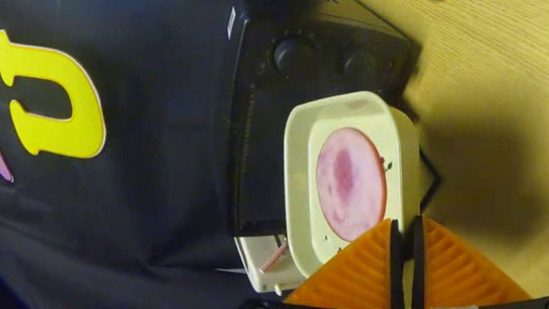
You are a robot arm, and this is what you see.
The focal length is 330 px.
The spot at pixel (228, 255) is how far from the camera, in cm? 87.5
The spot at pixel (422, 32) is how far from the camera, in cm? 27.8
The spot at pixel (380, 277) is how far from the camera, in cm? 10.0
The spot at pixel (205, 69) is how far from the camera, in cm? 58.1
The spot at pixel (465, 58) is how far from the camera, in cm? 22.9
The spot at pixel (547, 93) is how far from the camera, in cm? 15.7
